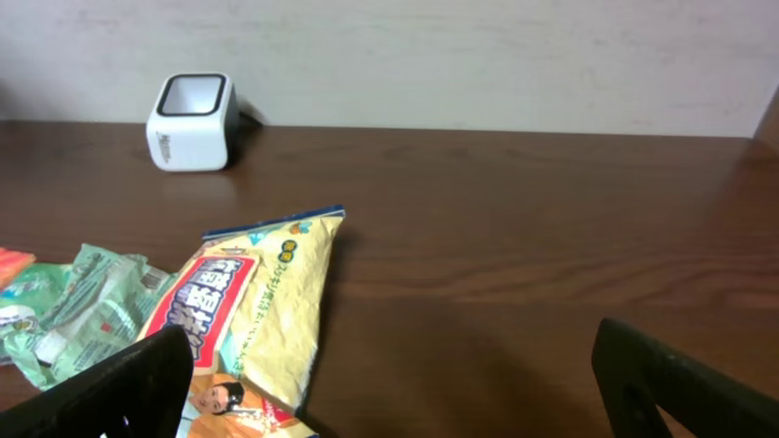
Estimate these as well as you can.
gripper lateral delta to the teal packet @ (90, 324) ... Left by 0.18 m
L/R of the barcode @ (155, 275) w.r.t. gripper ... Left
remaining end effector advance to the barcode @ (155, 275) ... 0.18 m
